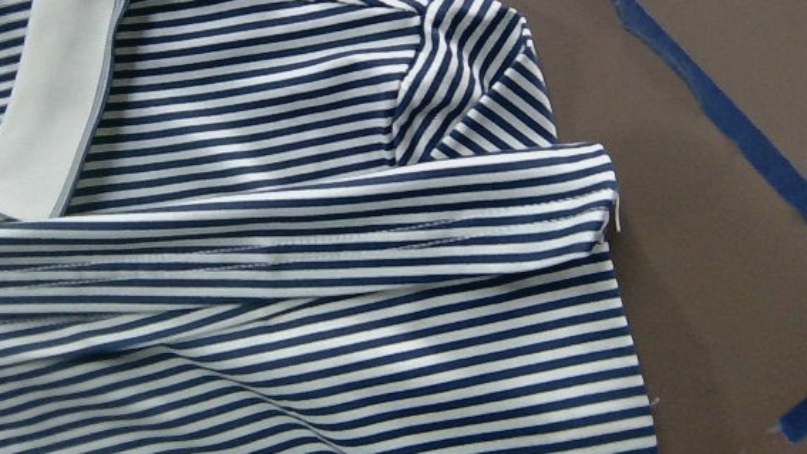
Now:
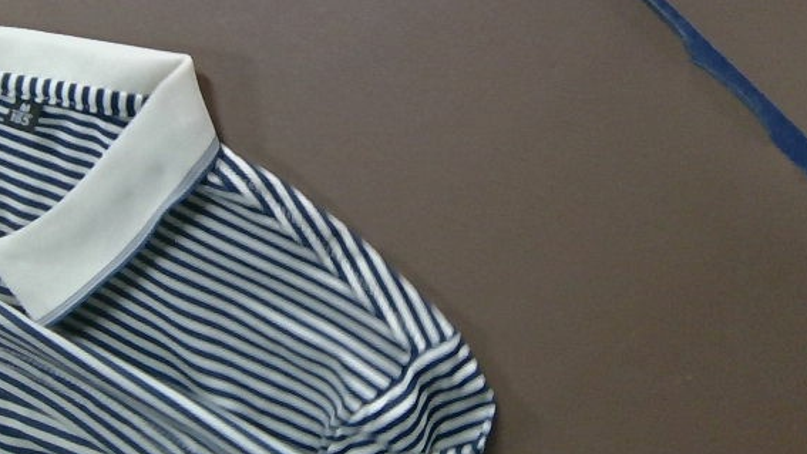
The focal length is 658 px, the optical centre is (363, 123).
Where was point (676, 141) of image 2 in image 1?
[605, 110]
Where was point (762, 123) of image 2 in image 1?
[693, 93]
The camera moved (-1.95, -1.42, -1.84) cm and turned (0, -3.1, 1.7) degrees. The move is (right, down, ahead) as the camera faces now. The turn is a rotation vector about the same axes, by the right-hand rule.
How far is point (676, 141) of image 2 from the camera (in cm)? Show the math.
In image 1: (605, 110)
Lens distortion: small
Corrected for the turn = (605, 110) rotated by (0, 3.1, -1.7) degrees = (646, 102)
Parallax in y = 102 - 141 = -39 px
Pixels from centre = 102 - 123 = -21 px
Depth = (focal length × move down - pixels from centre × move ahead) / parallax = (658 × (-1.42) - (-21) × (-1.84)) / (-39) = (-934.36 - 38.64) / (-39) = -973 / (-39) = 24.9 cm
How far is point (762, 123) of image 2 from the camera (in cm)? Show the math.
In image 1: (693, 93)
Lens distortion: small
Corrected for the turn = (693, 93) rotated by (0, 3.1, -1.7) degrees = (738, 82)
Parallax in y = 82 - 123 = -41 px
Pixels from centre = 82 - 123 = -41 px
Depth = (focal length × move down - pixels from centre × move ahead) / parallax = (658 × (-1.42) - (-41) × (-1.84)) / (-41) = (-934.36 - 75.44) / (-41) = -1009.8 / (-41) = 24.6 cm
